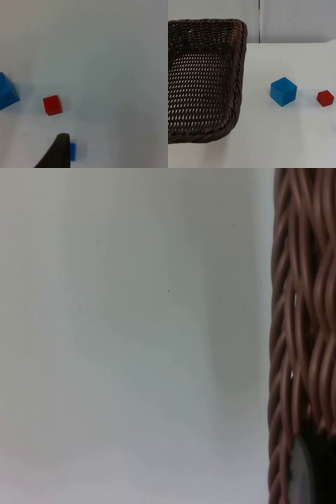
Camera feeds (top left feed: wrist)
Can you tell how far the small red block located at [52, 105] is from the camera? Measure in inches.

16.0 in.

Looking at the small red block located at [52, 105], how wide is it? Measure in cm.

3.1 cm, roughly.

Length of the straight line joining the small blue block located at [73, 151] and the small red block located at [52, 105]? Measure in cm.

Close to 9.3 cm.

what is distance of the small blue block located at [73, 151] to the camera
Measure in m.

Looks like 0.369 m.

